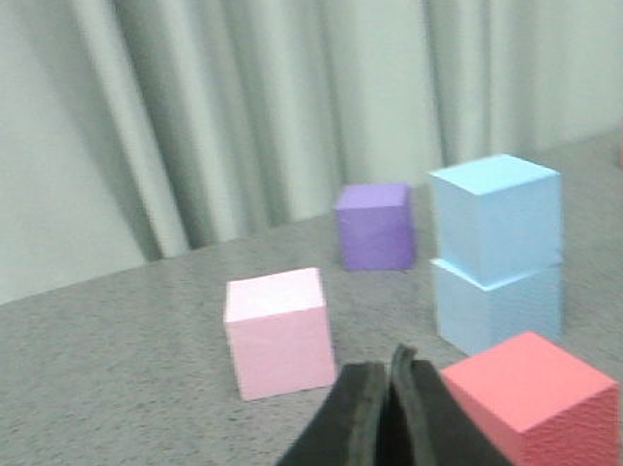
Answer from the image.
Which of these two is further from the camera: the purple cube at x=376, y=229, the pink cube at x=276, y=314? Format: JSON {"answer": "purple cube"}
What gripper opening do I need for the purple cube at x=376, y=229 (centimeters)? Format: JSON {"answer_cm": 6.3}
To pick up the pebbled blue block at x=499, y=204, how wide is it across (centimeters)? Format: JSON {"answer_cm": 8.0}
Tell me if the pink cube at x=276, y=314 is wider than 2.6 centimeters. Format: JSON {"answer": true}
